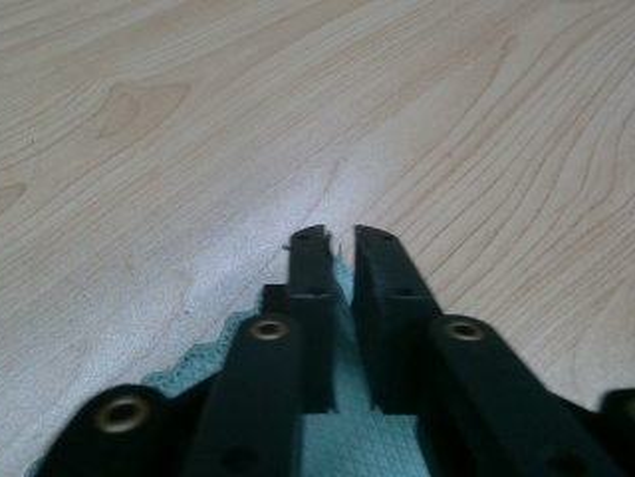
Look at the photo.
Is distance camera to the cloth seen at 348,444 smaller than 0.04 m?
No
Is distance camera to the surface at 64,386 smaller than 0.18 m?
Yes
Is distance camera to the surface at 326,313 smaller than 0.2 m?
Yes
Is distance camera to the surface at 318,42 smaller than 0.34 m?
Yes
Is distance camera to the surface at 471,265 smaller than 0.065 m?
No
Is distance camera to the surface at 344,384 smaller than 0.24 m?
Yes
